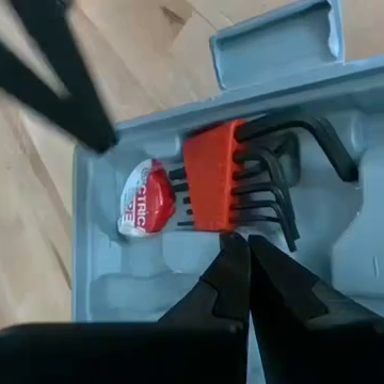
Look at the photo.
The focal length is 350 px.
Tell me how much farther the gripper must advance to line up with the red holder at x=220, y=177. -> about 11 mm
